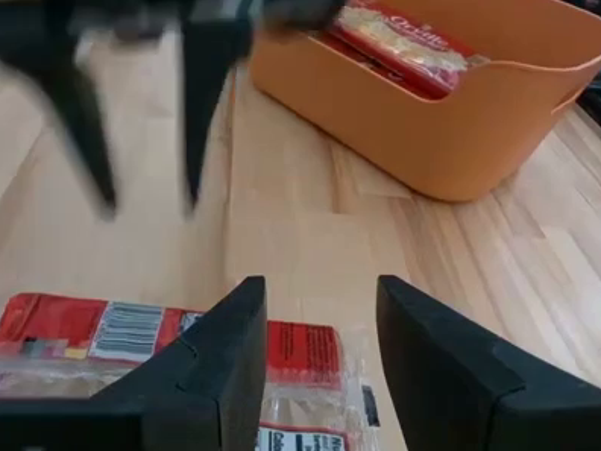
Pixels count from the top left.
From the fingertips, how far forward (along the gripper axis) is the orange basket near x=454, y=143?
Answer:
22.1 cm
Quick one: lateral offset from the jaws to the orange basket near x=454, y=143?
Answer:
10.3 cm to the right
